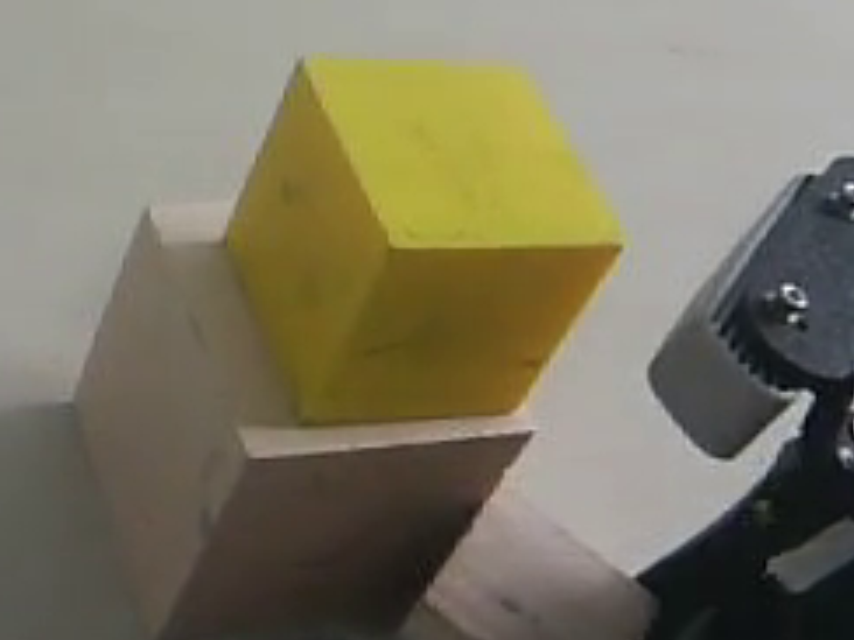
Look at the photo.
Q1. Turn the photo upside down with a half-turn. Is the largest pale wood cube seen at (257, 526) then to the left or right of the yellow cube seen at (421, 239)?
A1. Right.

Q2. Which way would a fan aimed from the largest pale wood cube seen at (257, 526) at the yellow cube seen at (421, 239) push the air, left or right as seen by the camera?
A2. Right.

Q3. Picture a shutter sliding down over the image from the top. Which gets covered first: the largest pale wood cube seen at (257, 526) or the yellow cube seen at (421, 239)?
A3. The yellow cube.

